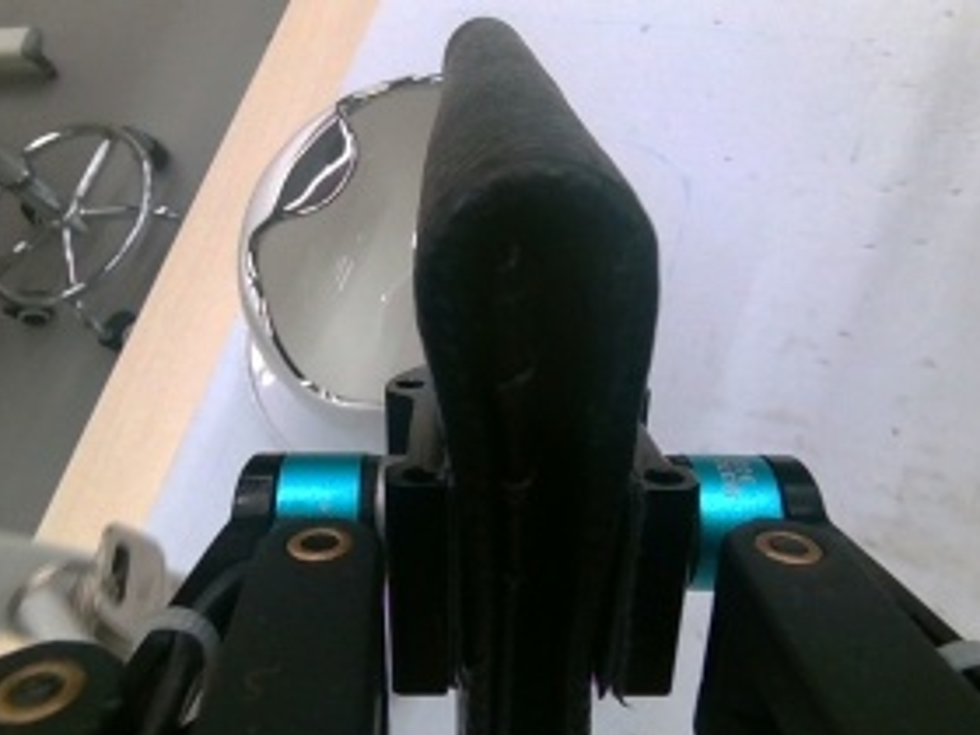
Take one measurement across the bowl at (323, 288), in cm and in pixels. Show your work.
Real size ≈ 10.7 cm
Opposite edges: (325, 400), (344, 100)
Size in pixels = √((344 - 325)² + (400 - 100)²) = 301 px
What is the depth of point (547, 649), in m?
0.082
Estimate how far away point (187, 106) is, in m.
1.328
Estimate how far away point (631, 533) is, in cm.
8.2
